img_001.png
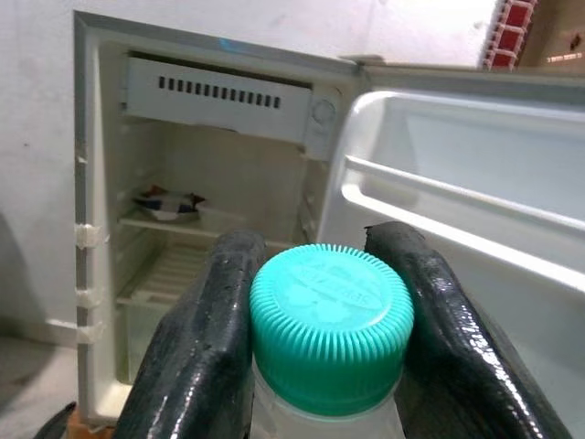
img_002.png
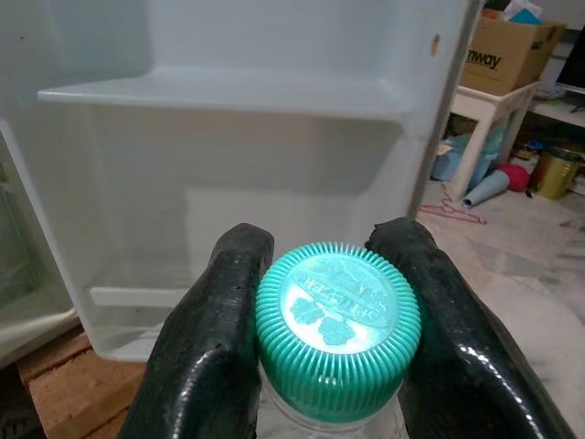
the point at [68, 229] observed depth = 0.369 meters
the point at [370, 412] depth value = 0.065 meters
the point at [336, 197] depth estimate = 0.431 meters
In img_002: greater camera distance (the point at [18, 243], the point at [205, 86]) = the point at [18, 243]
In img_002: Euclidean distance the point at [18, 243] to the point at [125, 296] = 0.264 meters
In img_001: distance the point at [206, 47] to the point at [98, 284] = 0.469 meters
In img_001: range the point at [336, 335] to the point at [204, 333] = 0.022 meters
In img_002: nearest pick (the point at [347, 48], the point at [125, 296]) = the point at [347, 48]
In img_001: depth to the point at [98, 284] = 0.682 meters
